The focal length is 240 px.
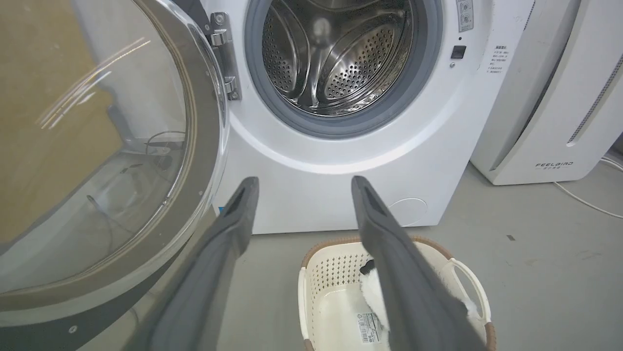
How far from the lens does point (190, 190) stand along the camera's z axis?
0.32 meters

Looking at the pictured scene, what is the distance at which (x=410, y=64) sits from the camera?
0.45 metres

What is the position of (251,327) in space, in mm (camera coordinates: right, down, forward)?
(-121, 335, 500)

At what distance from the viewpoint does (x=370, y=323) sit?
489mm

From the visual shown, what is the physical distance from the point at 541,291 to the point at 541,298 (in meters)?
0.02

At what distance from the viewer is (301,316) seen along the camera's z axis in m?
0.36

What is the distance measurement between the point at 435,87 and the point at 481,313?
0.40m

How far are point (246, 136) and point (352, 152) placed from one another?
230 millimetres

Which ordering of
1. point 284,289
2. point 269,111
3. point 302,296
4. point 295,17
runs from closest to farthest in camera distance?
point 302,296
point 269,111
point 284,289
point 295,17

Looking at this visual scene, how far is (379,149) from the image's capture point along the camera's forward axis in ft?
1.73

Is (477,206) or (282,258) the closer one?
(282,258)

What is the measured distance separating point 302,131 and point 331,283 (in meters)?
0.35

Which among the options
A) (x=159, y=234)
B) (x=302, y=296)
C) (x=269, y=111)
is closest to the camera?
(x=159, y=234)

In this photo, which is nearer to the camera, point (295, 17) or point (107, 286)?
point (107, 286)

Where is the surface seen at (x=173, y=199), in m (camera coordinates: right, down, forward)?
(-0.181, 0.040, 0.317)

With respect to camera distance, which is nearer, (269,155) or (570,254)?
(269,155)

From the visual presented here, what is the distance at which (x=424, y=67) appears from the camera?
16.87 inches

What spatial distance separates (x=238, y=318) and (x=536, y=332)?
2.090 feet

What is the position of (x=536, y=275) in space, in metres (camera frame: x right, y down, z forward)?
(0.575, 0.268, 0.571)

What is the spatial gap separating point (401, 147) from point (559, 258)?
1.843 feet

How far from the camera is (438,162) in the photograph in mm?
535

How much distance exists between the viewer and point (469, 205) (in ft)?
2.55

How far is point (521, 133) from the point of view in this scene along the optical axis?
0.72m
